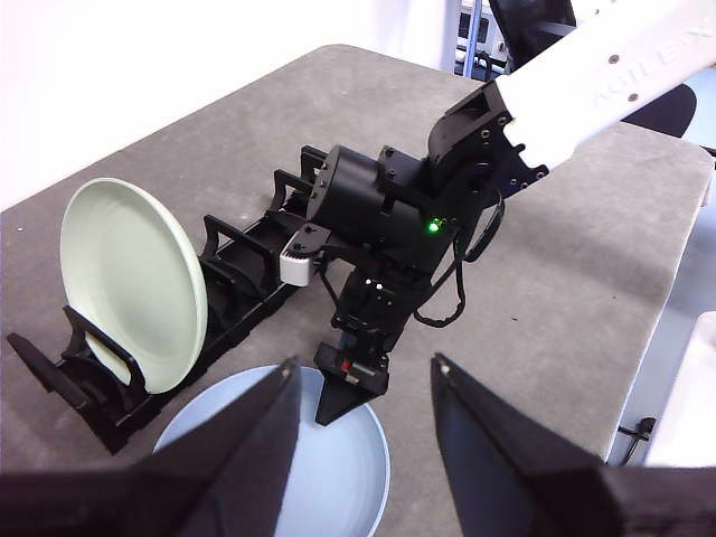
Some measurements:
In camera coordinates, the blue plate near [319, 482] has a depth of 43.3 centimetres.
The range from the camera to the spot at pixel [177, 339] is 46.3 centimetres.
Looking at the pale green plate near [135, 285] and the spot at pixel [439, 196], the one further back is the pale green plate near [135, 285].
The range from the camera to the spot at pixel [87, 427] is 47.6 centimetres.
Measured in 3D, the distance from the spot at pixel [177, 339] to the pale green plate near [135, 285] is 7.1 centimetres.
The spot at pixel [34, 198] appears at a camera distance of 72.7 centimetres.
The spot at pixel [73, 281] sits 50.5 centimetres from the camera.
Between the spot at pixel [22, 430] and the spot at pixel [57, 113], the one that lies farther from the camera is the spot at pixel [57, 113].
